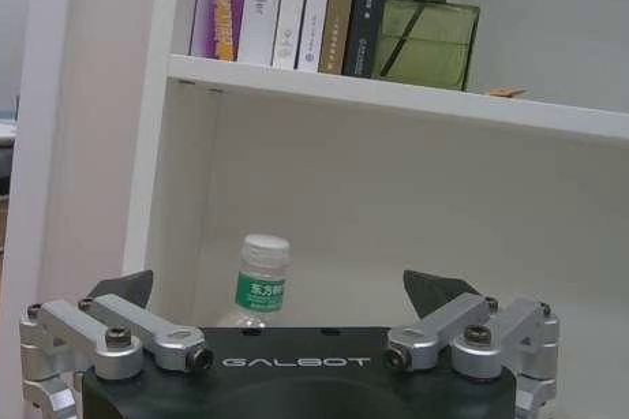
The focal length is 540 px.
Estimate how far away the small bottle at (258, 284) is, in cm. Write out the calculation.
Actual span: about 3.9 cm
Opposite edges: (238, 278), (282, 292)
Span in pixels = sqrt((282 - 238)^2 + (292 - 278)^2) = 46 px
Depth = focal length * actual span / span in pixels = 540 * 3.9 / 46 = 45.8 cm
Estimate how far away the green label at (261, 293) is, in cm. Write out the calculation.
Actual span: about 4.0 cm
Opposite edges: (236, 290), (283, 297)
Span in pixels = sqrt((283 - 236)^2 + (297 - 290)^2) = 48 px
Depth = focal length * actual span / span in pixels = 540 * 4.0 / 48 = 45.0 cm
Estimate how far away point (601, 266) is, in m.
0.62
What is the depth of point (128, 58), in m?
0.68
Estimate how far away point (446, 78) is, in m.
0.50
